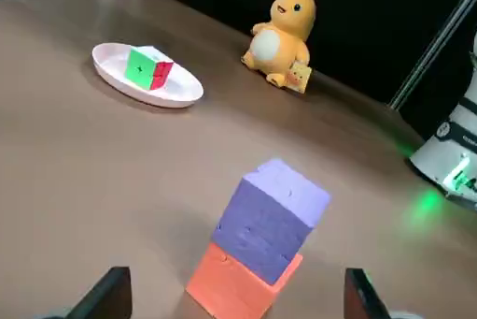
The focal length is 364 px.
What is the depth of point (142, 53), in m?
0.552
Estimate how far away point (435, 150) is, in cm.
87.7
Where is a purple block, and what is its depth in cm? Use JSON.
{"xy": [271, 210], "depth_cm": 24.8}
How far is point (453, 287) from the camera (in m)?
0.513
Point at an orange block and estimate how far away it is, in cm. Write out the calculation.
Pixel: (234, 285)
Edge pixels: (205, 252), (273, 300)
Size in the image = sqrt((273 - 205)^2 + (300 - 252)^2) = 83 px
Physical size ≈ 6.3 cm
Distance from the camera = focal length * physical size / size in the image = 364 * 6.3 / 83 = 27.6 cm
